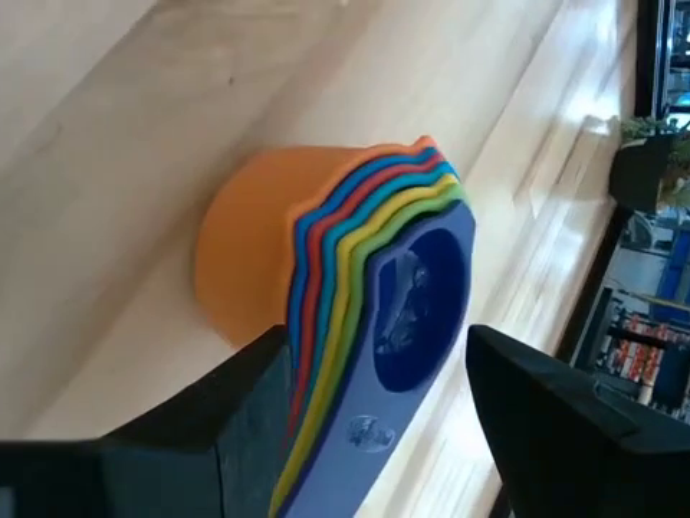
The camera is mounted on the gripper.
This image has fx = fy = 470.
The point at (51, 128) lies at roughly 117 millimetres from the camera.
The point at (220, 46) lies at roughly 148 millimetres from the camera.
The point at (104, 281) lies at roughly 136 millimetres from the camera.
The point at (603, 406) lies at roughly 67 millimetres from the camera.
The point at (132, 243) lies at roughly 140 millimetres from the camera.
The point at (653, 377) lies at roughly 2620 millimetres from the camera.
